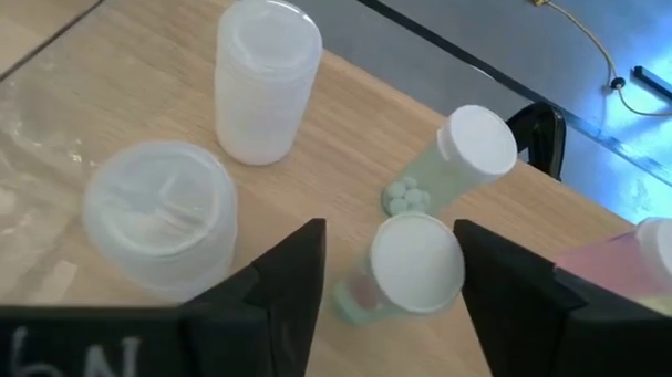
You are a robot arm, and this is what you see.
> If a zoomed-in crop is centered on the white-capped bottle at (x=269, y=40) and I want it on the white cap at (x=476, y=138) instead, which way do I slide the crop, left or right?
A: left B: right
B: right
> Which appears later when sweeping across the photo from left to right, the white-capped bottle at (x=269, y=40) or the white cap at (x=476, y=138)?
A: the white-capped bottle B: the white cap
B: the white cap
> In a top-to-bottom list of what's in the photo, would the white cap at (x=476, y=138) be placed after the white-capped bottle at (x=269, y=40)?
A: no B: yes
B: yes
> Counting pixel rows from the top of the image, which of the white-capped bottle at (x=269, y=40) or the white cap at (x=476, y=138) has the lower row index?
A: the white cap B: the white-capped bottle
B: the white-capped bottle
